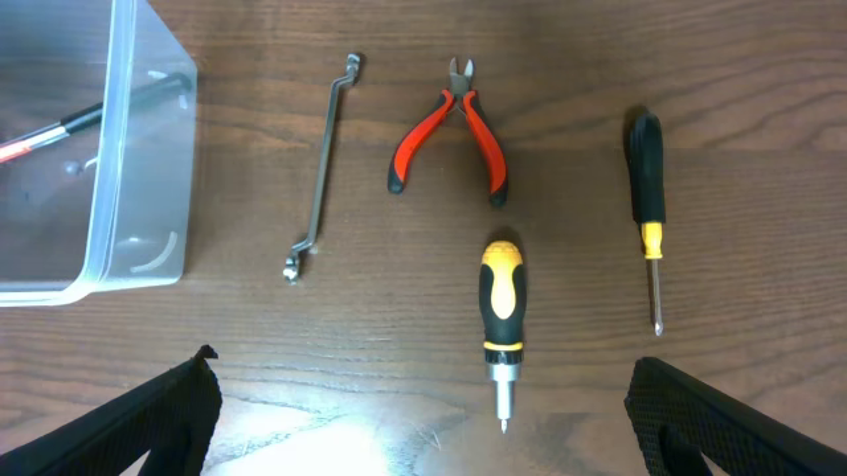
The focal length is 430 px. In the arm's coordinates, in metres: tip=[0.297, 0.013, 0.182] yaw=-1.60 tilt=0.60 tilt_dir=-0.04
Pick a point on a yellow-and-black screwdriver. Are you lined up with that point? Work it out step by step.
Yellow-and-black screwdriver: pixel (500, 270)
Where the gripper would land if lowered straight down: (417, 338)
Gap right in the image: about 0.050 m
Gap up in the image: about 0.043 m
Image right, in the arm's axes = (cos(yaw), sin(yaw)) = (cos(-1.60), sin(-1.60)) = (-0.029, -1.000)
Image up, in the arm's axes = (-sin(yaw), cos(yaw)) = (1.000, -0.029)
Move = gap right * image right + gap up * image up = 0.050 * (-0.029, -1.000) + 0.043 * (1.000, -0.029) = (0.042, -0.051) m
New position = tip + move = (0.297, 0.013) + (0.042, -0.051) = (0.339, -0.038) m
Length of the move = sqrt(0.042^2 + (-0.051)^2) = 0.066 m
Lined up (within 0.02 m)? 0.066 >= 0.02, so no
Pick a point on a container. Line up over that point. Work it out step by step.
Container: pixel (95, 192)
Where the gripper would land if lowered straight down: (417, 338)
Gap right in the image: about -0.150 m
Gap up in the image: about 0.070 m
Image right, in the arm's axes = (cos(yaw), sin(yaw)) = (cos(-1.60), sin(-1.60)) = (-0.029, -1.000)
Image up, in the arm's axes = (-sin(yaw), cos(yaw)) = (1.000, -0.029)
Move = gap right * image right + gap up * image up = -0.150 * (-0.029, -1.000) + 0.070 * (1.000, -0.029) = (0.074, 0.148) m
New position = tip + move = (0.297, 0.013) + (0.074, 0.148) = (0.371, 0.161) m
Length of the move = sqrt(0.074^2 + 0.148^2) = 0.165 m
Lined up to begin with (within 0.02 m)? 0.165 >= 0.02, so no
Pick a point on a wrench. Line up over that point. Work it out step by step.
Wrench: pixel (348, 79)
Where the gripper would land if lowered straight down: (417, 338)
Gap right in the image: about -0.051 m
Gap up in the image: about 0.180 m
Image right, in the arm's axes = (cos(yaw), sin(yaw)) = (cos(-1.60), sin(-1.60)) = (-0.029, -1.000)
Image up, in the arm's axes = (-sin(yaw), cos(yaw)) = (1.000, -0.029)
Move = gap right * image right + gap up * image up = -0.051 * (-0.029, -1.000) + 0.180 * (1.000, -0.029) = (0.181, 0.046) m
New position = tip + move = (0.297, 0.013) + (0.181, 0.046) = (0.478, 0.059) m
Length of the move = sqrt(0.181^2 + 0.046^2) = 0.187 m
Lined up to begin with (within 0.02 m)? 0.187 >= 0.02, so no
